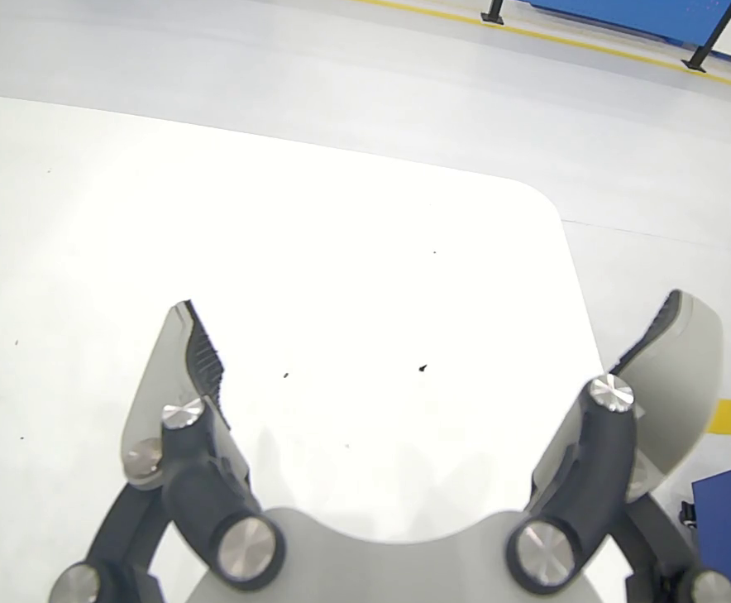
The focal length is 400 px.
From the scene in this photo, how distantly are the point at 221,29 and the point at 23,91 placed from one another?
0.896m

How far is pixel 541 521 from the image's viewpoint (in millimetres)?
60

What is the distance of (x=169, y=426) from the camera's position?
8.9 centimetres

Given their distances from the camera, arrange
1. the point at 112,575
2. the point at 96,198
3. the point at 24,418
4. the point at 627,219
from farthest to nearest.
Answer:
the point at 627,219
the point at 96,198
the point at 24,418
the point at 112,575

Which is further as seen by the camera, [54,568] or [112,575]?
[54,568]

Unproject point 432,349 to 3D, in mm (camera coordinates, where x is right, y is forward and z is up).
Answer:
(46, 289, -36)

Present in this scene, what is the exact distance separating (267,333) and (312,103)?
1.563 metres

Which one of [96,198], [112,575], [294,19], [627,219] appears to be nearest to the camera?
[112,575]

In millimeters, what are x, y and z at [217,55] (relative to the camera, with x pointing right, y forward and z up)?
(-673, 1778, 1094)

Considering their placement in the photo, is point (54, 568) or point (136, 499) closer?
point (136, 499)

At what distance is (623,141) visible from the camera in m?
1.672

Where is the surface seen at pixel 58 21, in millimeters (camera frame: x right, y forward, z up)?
(-1470, 1872, 1322)

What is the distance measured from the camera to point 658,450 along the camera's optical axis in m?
0.079

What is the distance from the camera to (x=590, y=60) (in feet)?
7.085

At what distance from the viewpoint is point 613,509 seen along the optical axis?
0.063 meters

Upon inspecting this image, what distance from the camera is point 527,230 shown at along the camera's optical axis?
0.372 m

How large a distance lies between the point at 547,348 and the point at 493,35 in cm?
258.4

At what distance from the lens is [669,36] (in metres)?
2.240

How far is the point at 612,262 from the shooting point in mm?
1228

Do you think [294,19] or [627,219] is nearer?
[627,219]

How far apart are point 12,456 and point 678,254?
5.506 feet

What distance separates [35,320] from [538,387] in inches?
13.53

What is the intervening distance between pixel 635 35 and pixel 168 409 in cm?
341.0
